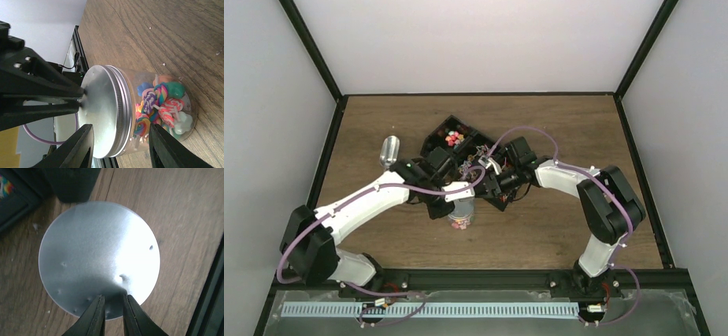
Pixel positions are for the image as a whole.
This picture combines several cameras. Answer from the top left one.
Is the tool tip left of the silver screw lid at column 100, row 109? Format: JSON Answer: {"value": false}
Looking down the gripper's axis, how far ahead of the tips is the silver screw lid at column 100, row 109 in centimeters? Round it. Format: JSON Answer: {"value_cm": 3}
